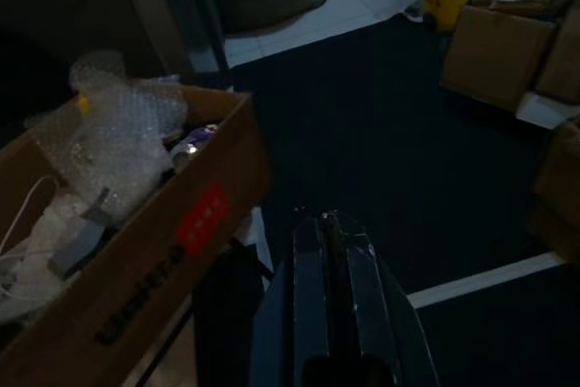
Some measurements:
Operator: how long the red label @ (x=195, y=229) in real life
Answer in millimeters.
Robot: 92 millimeters.
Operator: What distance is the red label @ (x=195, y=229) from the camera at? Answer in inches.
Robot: It's 21.5 inches away.
